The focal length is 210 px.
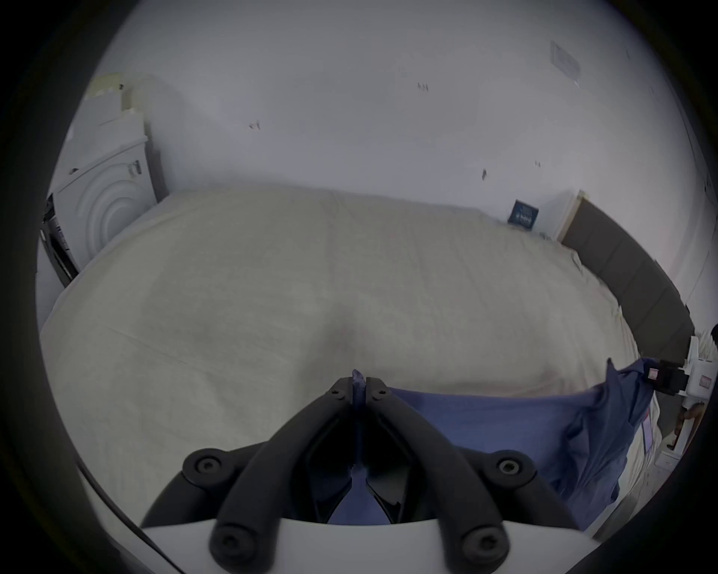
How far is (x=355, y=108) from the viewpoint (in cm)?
60.9

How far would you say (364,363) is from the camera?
0.28 meters

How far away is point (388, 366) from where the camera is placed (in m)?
0.28

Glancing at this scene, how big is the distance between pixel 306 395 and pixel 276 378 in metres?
0.05

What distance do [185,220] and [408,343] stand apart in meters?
0.72

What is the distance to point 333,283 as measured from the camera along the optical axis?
0.38 metres

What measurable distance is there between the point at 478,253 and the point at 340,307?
1.430 ft

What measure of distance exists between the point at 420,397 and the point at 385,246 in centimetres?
34.7

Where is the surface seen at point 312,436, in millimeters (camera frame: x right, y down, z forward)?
(-16, 52, 61)

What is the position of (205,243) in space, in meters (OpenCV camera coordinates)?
(-0.381, -0.108, 0.427)

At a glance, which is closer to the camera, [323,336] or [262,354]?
[262,354]

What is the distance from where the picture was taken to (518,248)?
2.021 feet

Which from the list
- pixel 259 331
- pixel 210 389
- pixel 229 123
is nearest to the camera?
pixel 210 389

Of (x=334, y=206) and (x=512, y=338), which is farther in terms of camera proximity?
(x=334, y=206)

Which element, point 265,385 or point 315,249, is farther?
point 315,249

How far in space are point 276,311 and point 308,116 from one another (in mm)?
767

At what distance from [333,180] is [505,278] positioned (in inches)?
28.98

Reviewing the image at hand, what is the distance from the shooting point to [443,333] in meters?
0.33

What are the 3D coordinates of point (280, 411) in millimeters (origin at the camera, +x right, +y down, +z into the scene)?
(-95, 150, 216)

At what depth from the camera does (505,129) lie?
0.58 m

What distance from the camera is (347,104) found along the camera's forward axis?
59.6cm

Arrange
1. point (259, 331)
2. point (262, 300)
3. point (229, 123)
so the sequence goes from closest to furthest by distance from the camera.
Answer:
point (259, 331), point (262, 300), point (229, 123)

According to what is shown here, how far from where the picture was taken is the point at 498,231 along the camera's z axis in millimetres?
692
